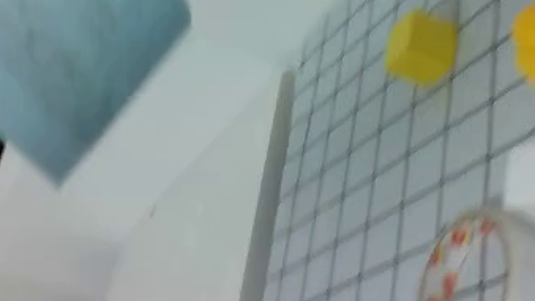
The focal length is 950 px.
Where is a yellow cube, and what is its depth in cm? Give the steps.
Location: (423, 41)
Opposite edges: (391, 36), (453, 60)
Size in pixels = sqrt((453 - 391)^2 + (60 - 36)^2) = 66 px
Physical size: about 4.1 cm
Depth = focal length * physical size / size in pixels = 950 * 4.1 / 66 = 59.0 cm
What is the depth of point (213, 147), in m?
1.040
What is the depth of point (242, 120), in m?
0.976
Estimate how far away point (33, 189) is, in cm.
125.4
